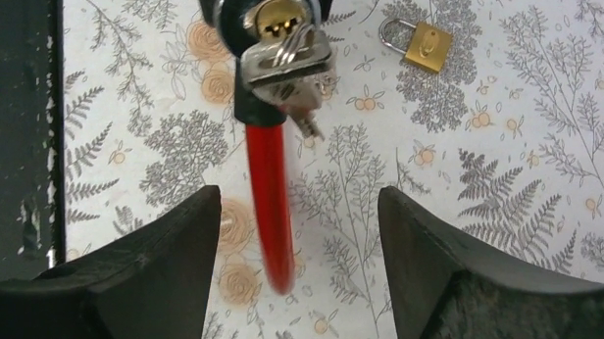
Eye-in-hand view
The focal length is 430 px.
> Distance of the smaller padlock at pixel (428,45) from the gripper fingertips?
24.0 centimeters
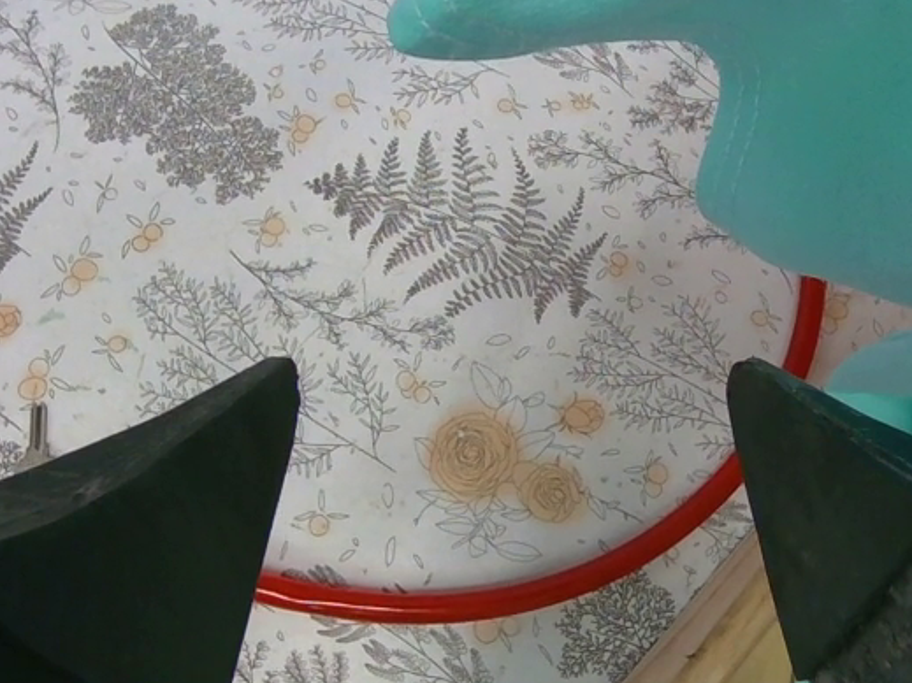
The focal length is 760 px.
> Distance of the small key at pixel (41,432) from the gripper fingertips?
30.2 centimeters
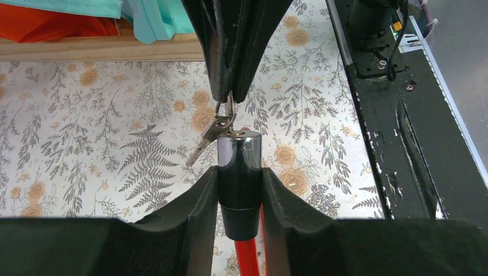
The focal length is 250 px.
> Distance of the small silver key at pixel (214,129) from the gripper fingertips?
3.4 centimeters
